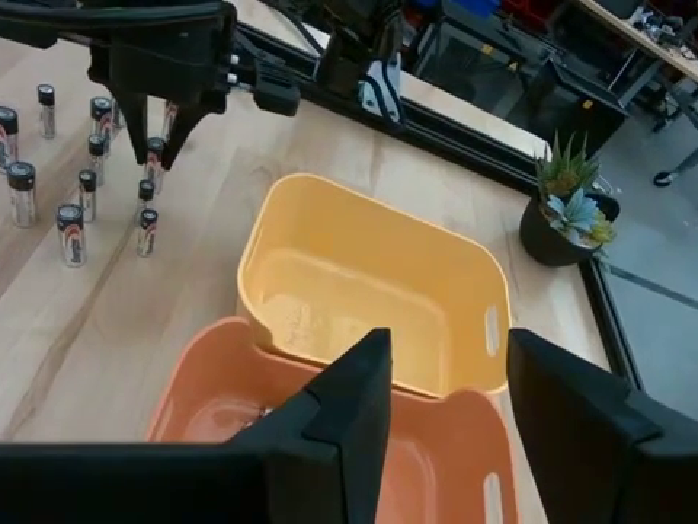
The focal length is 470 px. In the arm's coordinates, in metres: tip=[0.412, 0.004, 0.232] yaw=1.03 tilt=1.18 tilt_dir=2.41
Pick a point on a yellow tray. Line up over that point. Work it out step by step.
Yellow tray: at (352, 268)
Where the gripper would land: below the image
Offset right in the image ≈ 0.035 m
Offset up in the image ≈ 0.227 m
Image right, in the arm's axes = (cos(yaw), sin(yaw)) = (cos(1.03), sin(1.03)) = (0.515, 0.857)
Image up, in the arm's axes = (-sin(yaw), cos(yaw)) = (-0.857, 0.515)
Move = offset right · image right + offset up · image up = 0.035 · (0.515, 0.857) + 0.227 · (-0.857, 0.515) = (-0.177, 0.147) m
Goal = tip + move = (0.412, 0.004) + (-0.177, 0.147) = (0.235, 0.151) m
Distance to move = √((-0.177)² + 0.147²) = 0.230 m
Lined up to begin with (within 0.02 m)? 0.230 ≥ 0.02, so no
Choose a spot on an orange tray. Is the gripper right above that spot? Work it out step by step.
Orange tray: at (233, 380)
Where the gripper would land: below the image
Offset right in the image ≈ -0.036 m
Offset up in the image ≈ 0.087 m
Image right, in the arm's axes = (cos(yaw), sin(yaw)) = (cos(1.03), sin(1.03)) = (0.515, 0.857)
Image up, in the arm's axes = (-sin(yaw), cos(yaw)) = (-0.857, 0.515)
Move = offset right · image right + offset up · image up = -0.036 · (0.515, 0.857) + 0.087 · (-0.857, 0.515) = (-0.093, 0.014) m
Goal = tip + move = (0.412, 0.004) + (-0.093, 0.014) = (0.319, 0.018) m
Distance to move = √((-0.093)² + 0.014²) = 0.094 m
Lined up (within 0.02 m)? 0.094 ≥ 0.02, so no
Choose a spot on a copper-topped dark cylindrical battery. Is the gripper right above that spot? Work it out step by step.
Copper-topped dark cylindrical battery: at (45, 89)
Where the gripper would land: below the image
Offset right in the image ≈ -0.218 m
Offset up in the image ≈ 0.256 m
Image right, in the arm's axes = (cos(yaw), sin(yaw)) = (cos(1.03), sin(1.03)) = (0.515, 0.857)
Image up, in the arm's axes = (-sin(yaw), cos(yaw)) = (-0.857, 0.515)
Move = offset right · image right + offset up · image up = -0.218 · (0.515, 0.857) + 0.256 · (-0.857, 0.515) = (-0.332, -0.055) m
Goal = tip + move = (0.412, 0.004) + (-0.332, -0.055) = (0.080, -0.051) m
Distance to move = √((-0.332)² + (-0.055)²) = 0.337 m
Lined up (within 0.02 m)? 0.337 ≥ 0.02, so no
